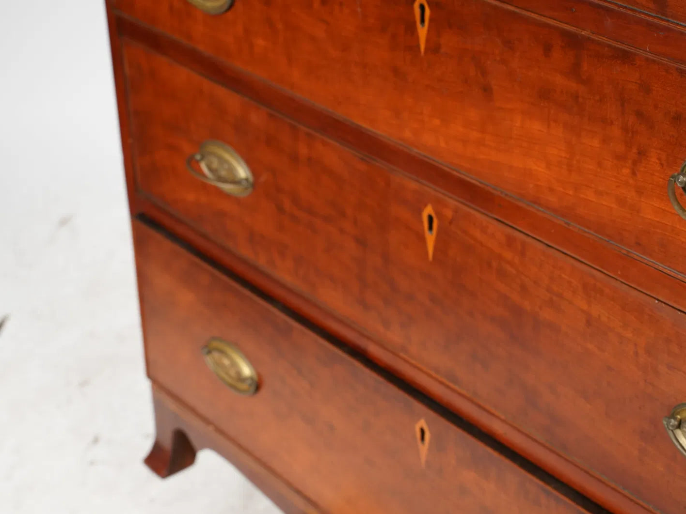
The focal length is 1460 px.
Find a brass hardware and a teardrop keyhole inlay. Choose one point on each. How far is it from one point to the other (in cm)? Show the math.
Brass hardware: at (221, 168), depth ≈ 165.6 cm
Teardrop keyhole inlay: at (430, 228), depth ≈ 146.0 cm
Offset in the image plane ≈ 23.1 cm
Depth offset = 165.6 − 146.0 = 19.6 cm
Straight-line distance = √(offset in the image plane² + depth offset²) = √(23.1² + 19.6²) = 30.3 cm
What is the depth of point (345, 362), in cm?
164.9
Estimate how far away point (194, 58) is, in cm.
159.4
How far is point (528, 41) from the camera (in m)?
1.283
